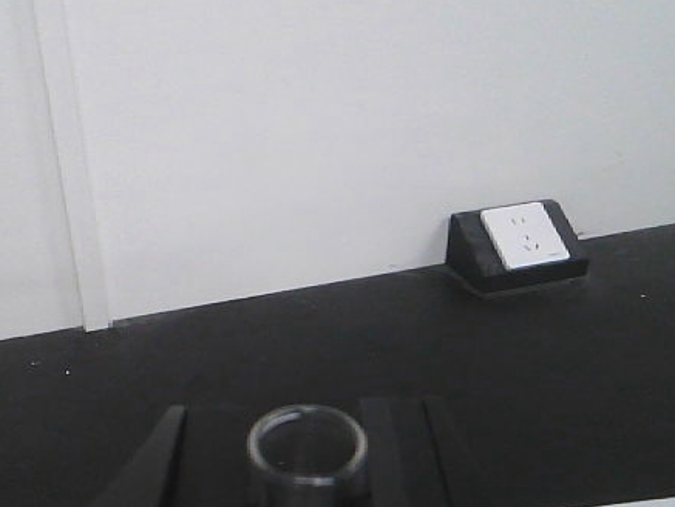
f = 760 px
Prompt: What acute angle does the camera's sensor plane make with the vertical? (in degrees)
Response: Approx. 26 deg.

